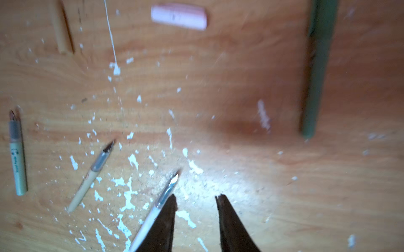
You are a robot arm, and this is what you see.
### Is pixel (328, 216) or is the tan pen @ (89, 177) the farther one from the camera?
The tan pen @ (89, 177)

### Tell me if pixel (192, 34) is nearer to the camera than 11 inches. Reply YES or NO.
YES

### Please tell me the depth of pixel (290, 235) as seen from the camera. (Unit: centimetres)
~14.7 centimetres

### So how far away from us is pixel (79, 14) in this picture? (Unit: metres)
~0.175 metres

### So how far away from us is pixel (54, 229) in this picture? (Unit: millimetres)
~223 millimetres

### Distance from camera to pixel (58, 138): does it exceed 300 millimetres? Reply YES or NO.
NO

